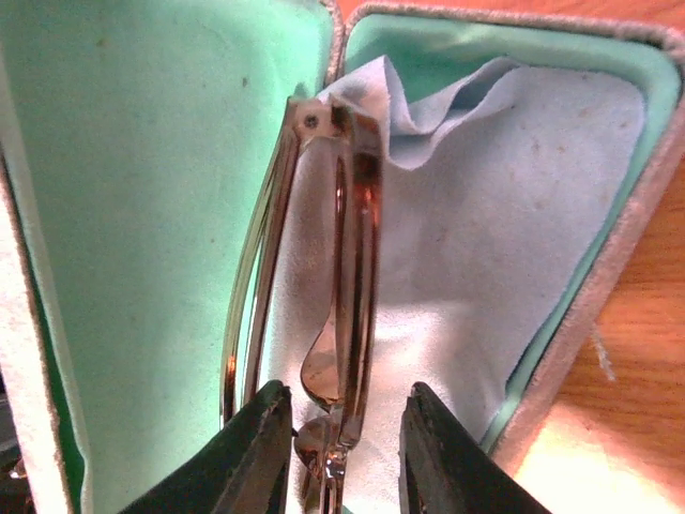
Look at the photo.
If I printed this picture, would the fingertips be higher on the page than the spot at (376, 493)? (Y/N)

Y.

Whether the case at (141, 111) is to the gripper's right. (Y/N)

N.

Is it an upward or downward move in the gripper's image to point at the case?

up

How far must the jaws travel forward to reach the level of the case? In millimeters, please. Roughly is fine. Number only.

10

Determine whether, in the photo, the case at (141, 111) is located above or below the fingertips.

Above.

